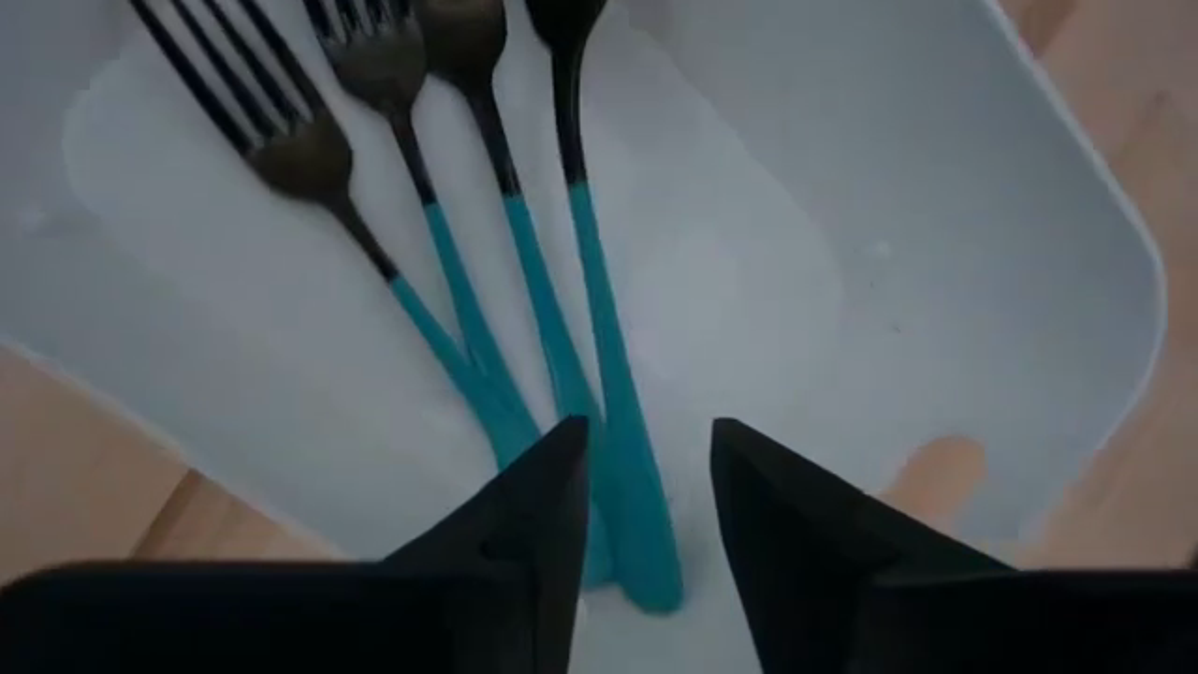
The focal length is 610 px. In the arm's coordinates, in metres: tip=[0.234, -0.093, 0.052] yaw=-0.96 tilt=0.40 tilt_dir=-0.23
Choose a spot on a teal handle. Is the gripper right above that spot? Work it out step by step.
Teal handle: at (483, 354)
Where the gripper would land: (577, 396)
Gap right in the picture ≈ -0.025 m
Gap up in the picture ≈ 0.011 m
Picture right, in the arm's axes = (cos(yaw), sin(yaw)) = (cos(-0.96), sin(-0.96)) = (0.574, -0.819)
Picture up, in the arm's axes = (-sin(yaw), cos(yaw)) = (0.819, 0.574)
Move = gap right · picture right + gap up · picture up = -0.025 · (0.574, -0.819) + 0.011 · (0.819, 0.574) = (-0.005, 0.027) m
Goal = tip + move = (0.234, -0.093) + (-0.005, 0.027) = (0.229, -0.066) m
Distance to move = √((-0.005)² + 0.027²) = 0.027 m
Lined up (within 0.02 m)? 0.027 ≥ 0.02, so no
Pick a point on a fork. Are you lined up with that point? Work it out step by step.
Fork: at (292, 146)
Where the gripper would land: (577, 396)
Gap right in the picture ≈ -0.067 m
Gap up in the picture ≈ 0.060 m
Picture right, in the arm's axes = (cos(yaw), sin(yaw)) = (cos(-0.96), sin(-0.96)) = (0.574, -0.819)
Picture up, in the arm's axes = (-sin(yaw), cos(yaw)) = (0.819, 0.574)
Move = gap right · picture right + gap up · picture up = -0.067 · (0.574, -0.819) + 0.060 · (0.819, 0.574) = (0.011, 0.089) m
Goal = tip + move = (0.234, -0.093) + (0.011, 0.089) = (0.245, -0.004) m
Distance to move = √(0.011² + 0.089²) = 0.090 m
Lined up (within 0.02 m)? 0.090 ≥ 0.02, so no
